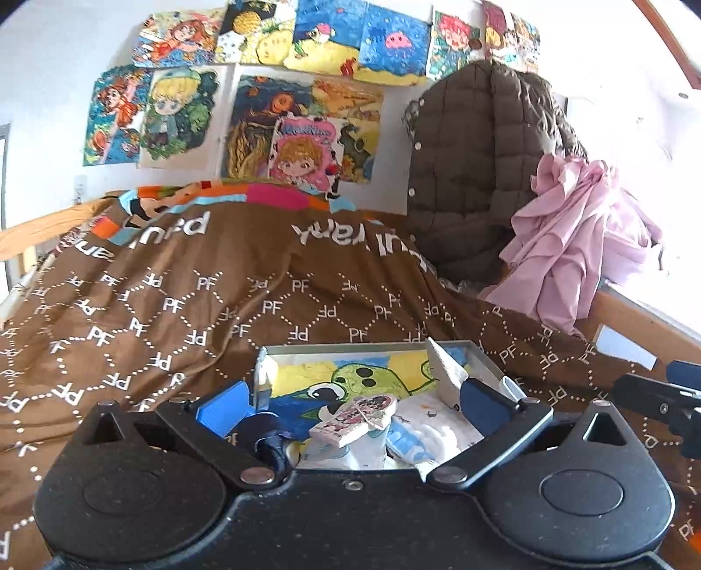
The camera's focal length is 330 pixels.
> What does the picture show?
A gripper is in front of an open box of assorted items on a brown patterned blanket, with a dark quilted coat, pink fabric and colorful cartoon pictures on the wall behind.
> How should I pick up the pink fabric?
Pinch a loose fold gently and lift slowly so it doesn't snag or pull anything else along.
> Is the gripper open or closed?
The gripper is open, with its two fingers spread apart.
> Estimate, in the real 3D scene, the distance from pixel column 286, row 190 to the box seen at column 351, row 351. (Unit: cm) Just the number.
46.5
